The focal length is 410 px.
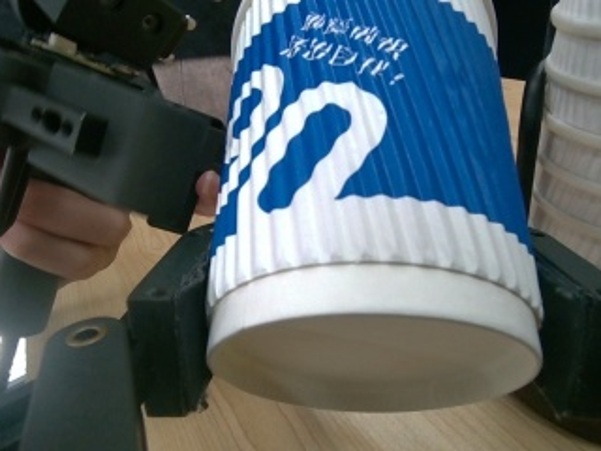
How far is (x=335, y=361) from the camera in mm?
70

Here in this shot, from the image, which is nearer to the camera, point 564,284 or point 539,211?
point 564,284

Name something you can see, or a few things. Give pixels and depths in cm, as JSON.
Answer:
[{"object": "blue-and-white ribbed paper cup", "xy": [370, 188], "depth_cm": 6.0}]

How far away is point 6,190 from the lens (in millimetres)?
123

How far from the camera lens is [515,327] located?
2.31 inches

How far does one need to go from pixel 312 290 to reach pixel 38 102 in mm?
75

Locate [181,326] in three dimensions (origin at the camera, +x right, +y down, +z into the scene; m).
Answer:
(-0.019, 0.017, 0.069)

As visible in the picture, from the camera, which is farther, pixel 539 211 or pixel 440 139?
pixel 539 211

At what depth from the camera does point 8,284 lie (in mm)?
178

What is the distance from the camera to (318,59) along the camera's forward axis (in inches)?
2.80

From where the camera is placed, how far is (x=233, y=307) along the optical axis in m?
0.06

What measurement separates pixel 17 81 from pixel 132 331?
7.1cm

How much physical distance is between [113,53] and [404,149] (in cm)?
15.7

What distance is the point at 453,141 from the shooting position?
0.210ft

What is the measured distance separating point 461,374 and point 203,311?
4.8 cm

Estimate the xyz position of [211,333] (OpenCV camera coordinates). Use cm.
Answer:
(-1.5, 1.8, 6.9)

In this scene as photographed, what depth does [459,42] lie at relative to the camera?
7.2 centimetres

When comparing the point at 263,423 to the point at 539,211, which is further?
the point at 263,423
